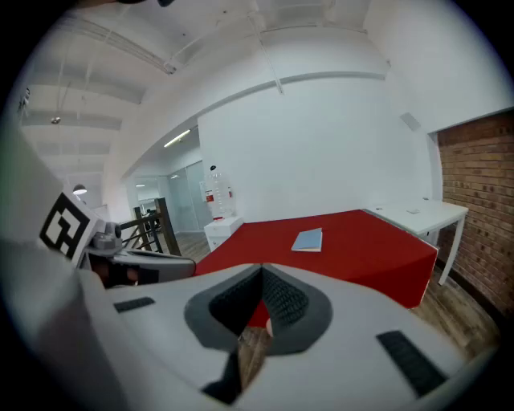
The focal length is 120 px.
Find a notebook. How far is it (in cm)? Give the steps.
Position in the image: (309, 238)
Endpoints: (295, 240), (322, 240)
Size in pixels = 322 − 295 = 27 px
True size ≈ 15.1 cm
Depth = focal length × true size / size in pixels = 120 × 15.1 / 27 = 67.1 cm
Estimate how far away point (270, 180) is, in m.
1.15
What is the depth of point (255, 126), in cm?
109.1
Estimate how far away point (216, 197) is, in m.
1.08
